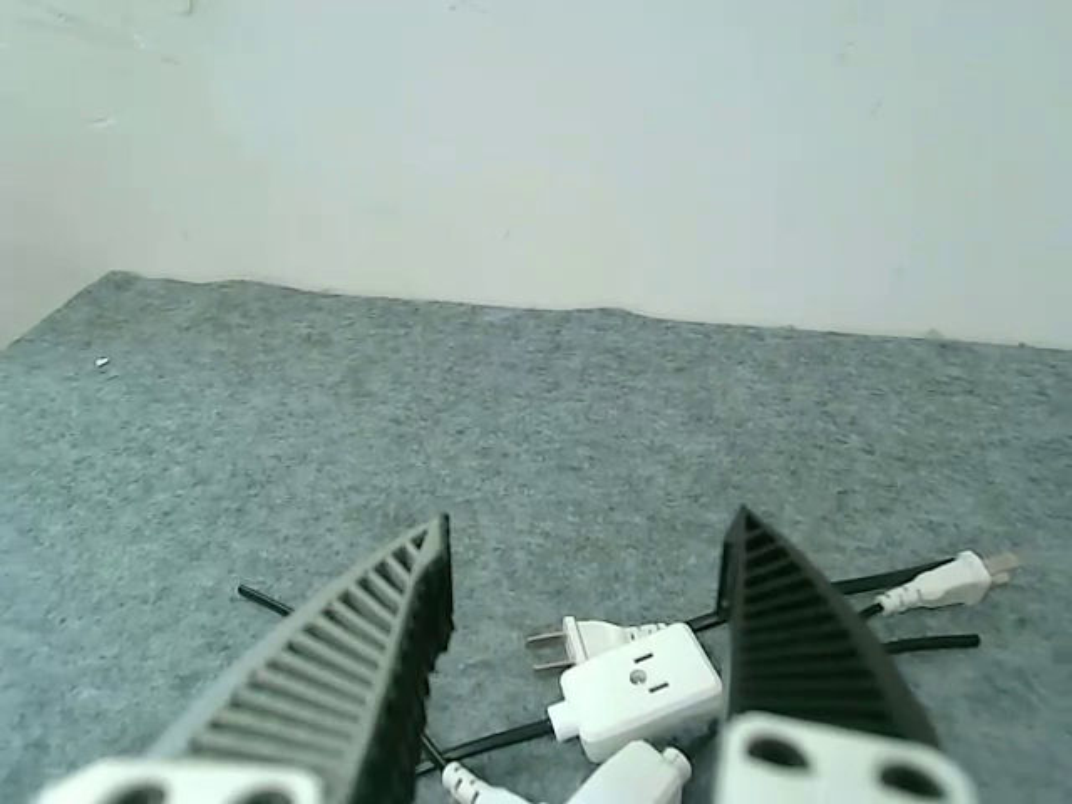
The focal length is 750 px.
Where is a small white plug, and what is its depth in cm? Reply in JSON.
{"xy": [962, 582], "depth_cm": 28.0}
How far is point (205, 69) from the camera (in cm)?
44.7
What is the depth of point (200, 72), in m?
0.449
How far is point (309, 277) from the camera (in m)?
0.521
